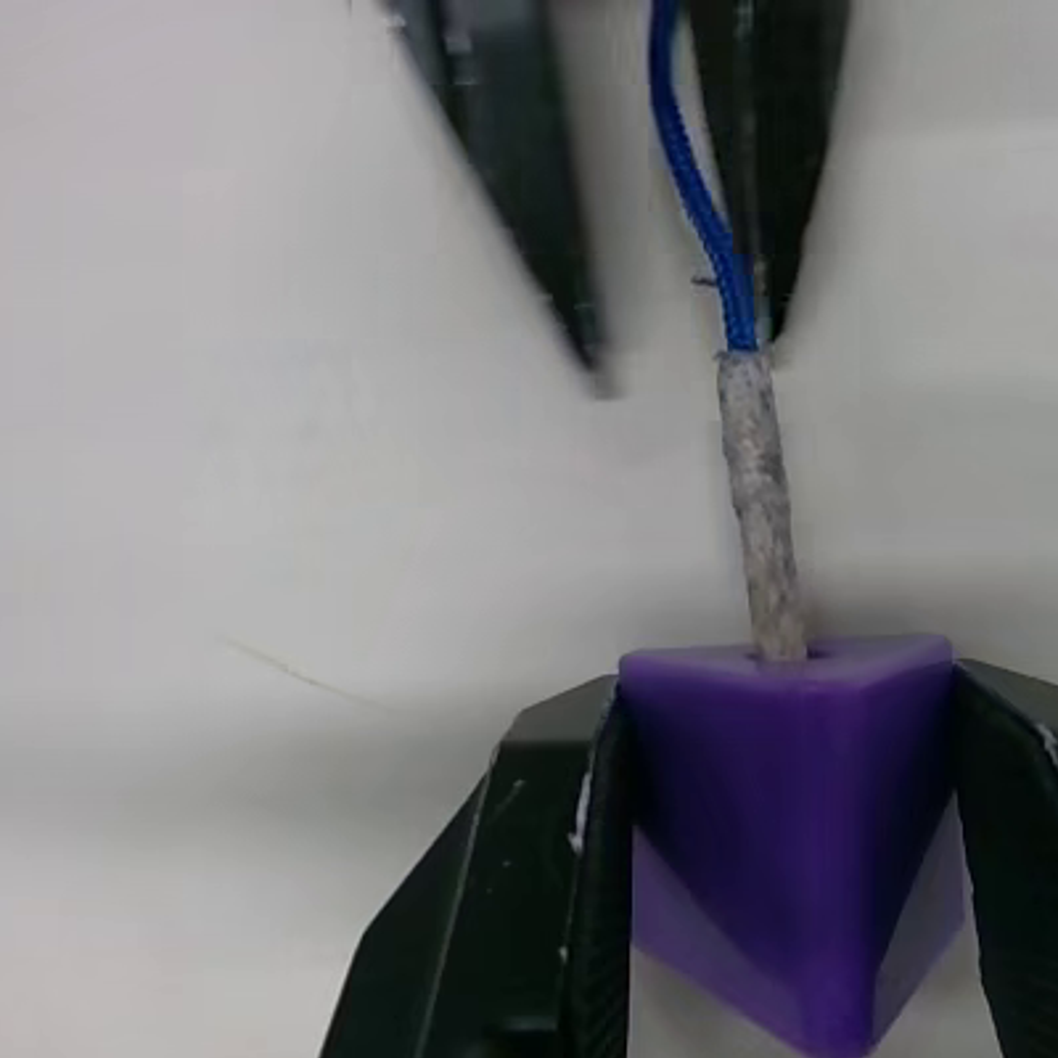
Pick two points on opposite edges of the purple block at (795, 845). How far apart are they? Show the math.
Physical size ≈ 3.0 cm
Edges: (785, 667), (807, 1053)
Size in the image = √((807 − 785)² + (1053 − 667)²) = 387 px
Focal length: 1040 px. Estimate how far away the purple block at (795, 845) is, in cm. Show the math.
Distance from the camera = focal length × physical size ÷ size in the image = 1040 × 3.0 ÷ 387 = 8.1 cm
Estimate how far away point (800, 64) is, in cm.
10.2
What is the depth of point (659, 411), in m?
0.108
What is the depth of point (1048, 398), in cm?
11.0
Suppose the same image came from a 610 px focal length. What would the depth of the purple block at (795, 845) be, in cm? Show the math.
Distance from the camera = focal length × physical size ÷ size in the image = 610 × 3.0 ÷ 387 = 4.7 cm
